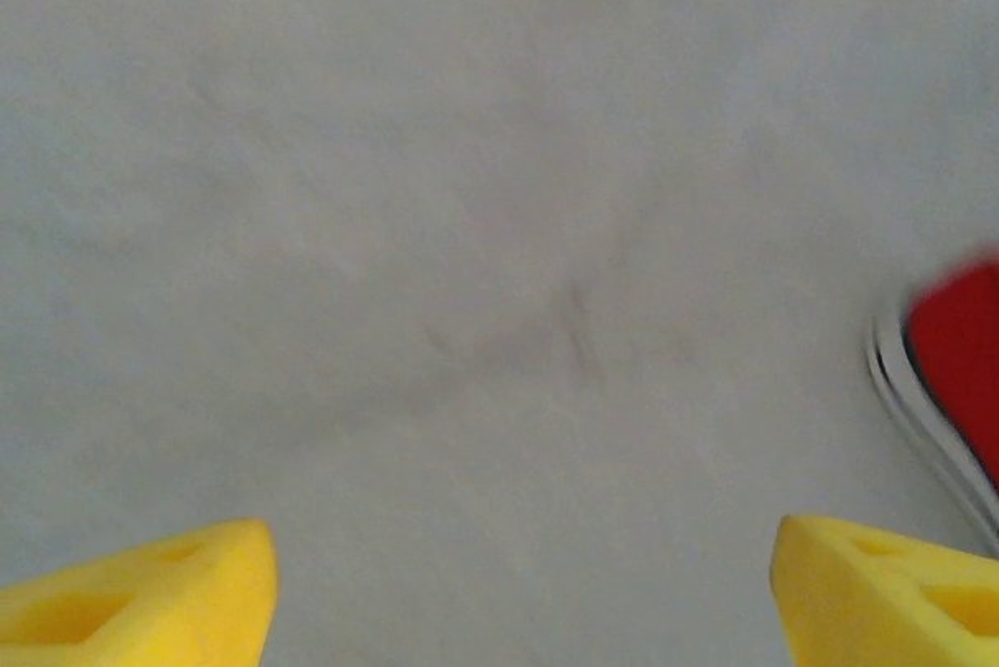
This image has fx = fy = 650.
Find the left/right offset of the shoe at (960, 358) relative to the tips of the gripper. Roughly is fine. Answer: 18 cm to the right.
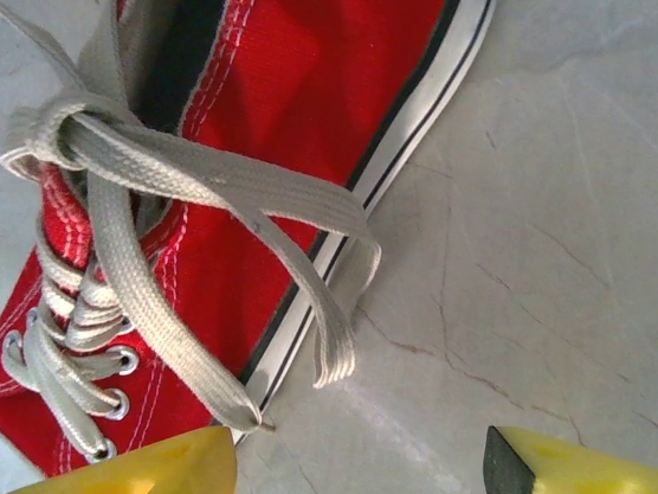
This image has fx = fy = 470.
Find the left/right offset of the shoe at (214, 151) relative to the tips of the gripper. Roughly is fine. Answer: 3 cm to the left.
